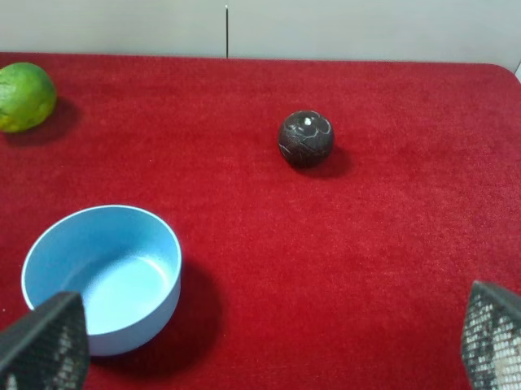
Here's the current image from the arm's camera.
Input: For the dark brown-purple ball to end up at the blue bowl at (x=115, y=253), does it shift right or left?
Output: Left
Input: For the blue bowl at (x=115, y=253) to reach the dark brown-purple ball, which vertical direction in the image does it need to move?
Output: Up
